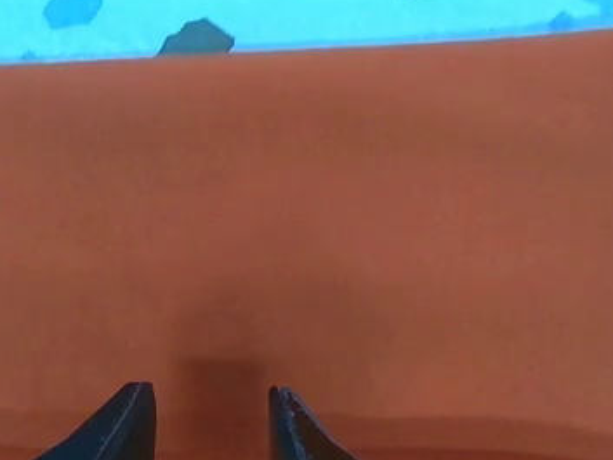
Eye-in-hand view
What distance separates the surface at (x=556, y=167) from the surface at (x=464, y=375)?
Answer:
5.3 cm
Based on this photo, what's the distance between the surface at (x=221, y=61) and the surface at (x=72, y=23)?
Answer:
3.6 cm
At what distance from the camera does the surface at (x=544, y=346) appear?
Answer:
16.6 cm
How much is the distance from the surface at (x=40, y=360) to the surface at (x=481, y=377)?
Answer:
11.0 cm
